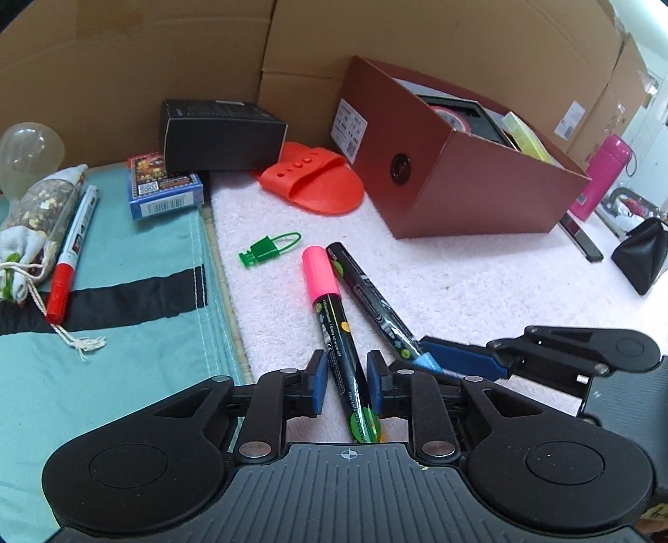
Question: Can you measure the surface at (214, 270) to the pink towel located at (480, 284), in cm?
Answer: 20.9 cm

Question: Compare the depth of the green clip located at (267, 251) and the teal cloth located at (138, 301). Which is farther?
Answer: the green clip

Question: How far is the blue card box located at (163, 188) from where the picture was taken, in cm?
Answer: 19.5 cm

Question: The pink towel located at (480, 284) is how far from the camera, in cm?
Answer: 25.0 cm

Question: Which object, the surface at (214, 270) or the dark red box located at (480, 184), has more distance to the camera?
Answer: the dark red box located at (480, 184)

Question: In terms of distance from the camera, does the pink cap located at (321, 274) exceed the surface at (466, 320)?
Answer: no

